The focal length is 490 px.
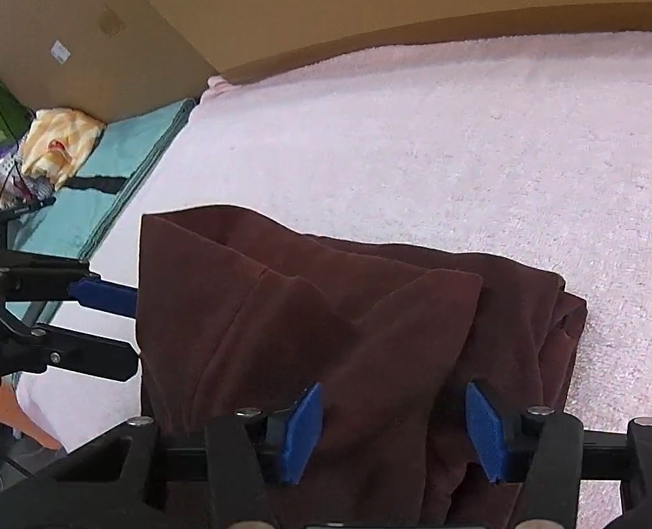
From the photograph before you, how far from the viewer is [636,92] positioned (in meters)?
0.256

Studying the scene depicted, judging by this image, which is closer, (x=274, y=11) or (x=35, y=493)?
(x=35, y=493)

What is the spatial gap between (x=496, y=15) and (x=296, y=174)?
216 mm

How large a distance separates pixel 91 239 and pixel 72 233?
118mm

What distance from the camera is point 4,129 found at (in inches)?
46.35

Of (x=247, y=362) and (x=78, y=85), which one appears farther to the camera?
(x=78, y=85)

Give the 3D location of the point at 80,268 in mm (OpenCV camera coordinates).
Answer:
(-158, 1, 288)

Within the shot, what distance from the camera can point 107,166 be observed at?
0.802 meters

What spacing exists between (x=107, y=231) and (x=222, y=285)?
1.592 ft

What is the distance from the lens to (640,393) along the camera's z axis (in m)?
0.169

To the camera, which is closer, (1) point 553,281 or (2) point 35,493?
(2) point 35,493

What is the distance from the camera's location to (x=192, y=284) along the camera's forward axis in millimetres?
196

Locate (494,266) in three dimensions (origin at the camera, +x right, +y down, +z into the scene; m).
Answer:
(0.074, 0.001, 0.206)

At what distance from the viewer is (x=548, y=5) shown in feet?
1.032

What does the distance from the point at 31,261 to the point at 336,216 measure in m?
0.211

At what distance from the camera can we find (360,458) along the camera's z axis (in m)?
0.152

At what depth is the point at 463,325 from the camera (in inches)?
6.80

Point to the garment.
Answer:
[331,334]

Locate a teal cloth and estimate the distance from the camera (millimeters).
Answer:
(120, 196), 642 millimeters
